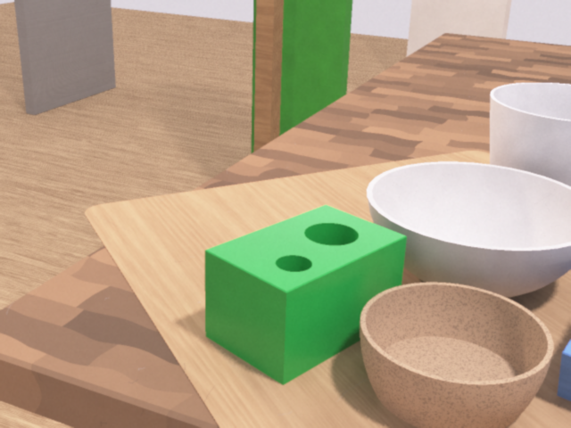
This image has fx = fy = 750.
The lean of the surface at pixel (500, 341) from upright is 17 degrees.
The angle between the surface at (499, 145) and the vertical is 8 degrees.
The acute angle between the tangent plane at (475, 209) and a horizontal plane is 56 degrees.
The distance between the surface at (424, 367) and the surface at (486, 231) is 0.157 metres.
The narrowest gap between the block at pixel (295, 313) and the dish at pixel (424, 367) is 0.010 metres.
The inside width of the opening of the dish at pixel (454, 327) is 0.078 metres.
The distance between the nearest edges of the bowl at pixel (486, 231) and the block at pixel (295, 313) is 0.008 metres.
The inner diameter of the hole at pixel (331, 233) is 0.027 metres.
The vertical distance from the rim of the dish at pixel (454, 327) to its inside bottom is 0.026 metres.
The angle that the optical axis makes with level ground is 23 degrees.
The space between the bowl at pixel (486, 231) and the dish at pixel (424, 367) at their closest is 0.015 metres.
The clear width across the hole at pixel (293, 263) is 0.017 metres.
